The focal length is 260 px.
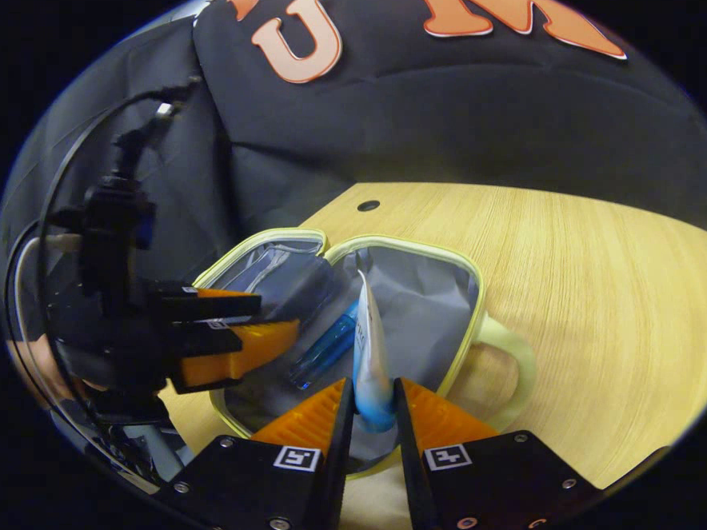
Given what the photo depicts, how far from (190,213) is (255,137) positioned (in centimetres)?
33.7

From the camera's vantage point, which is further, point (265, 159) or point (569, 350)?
point (265, 159)

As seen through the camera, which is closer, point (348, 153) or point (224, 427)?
point (224, 427)

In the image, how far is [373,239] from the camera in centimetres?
33.1

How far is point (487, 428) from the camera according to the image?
2.93 inches

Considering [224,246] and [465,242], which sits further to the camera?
[224,246]

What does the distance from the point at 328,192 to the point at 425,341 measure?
625 millimetres

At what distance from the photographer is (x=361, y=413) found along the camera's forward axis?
0.117m

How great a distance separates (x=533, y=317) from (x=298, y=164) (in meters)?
0.732

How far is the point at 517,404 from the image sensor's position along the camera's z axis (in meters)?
0.167

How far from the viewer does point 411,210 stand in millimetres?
510

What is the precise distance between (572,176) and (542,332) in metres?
0.361

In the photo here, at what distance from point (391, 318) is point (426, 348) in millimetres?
64

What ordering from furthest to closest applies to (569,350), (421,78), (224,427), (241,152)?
(241,152) > (421,78) > (224,427) > (569,350)

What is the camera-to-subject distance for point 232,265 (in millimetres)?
426

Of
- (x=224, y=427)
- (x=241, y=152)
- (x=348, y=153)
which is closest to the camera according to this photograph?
(x=224, y=427)

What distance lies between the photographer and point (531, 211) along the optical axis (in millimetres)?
384

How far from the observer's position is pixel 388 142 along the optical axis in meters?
0.520

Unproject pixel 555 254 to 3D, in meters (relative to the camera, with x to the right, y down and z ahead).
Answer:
(0.294, -0.020, 0.292)

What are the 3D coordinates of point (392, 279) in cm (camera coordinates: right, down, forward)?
(5.2, 2.2, 34.1)

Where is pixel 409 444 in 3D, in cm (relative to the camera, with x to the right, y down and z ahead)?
(1.9, 7.6, 7.2)

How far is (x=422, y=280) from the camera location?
0.309m

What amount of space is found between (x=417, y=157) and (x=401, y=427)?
57.1 centimetres
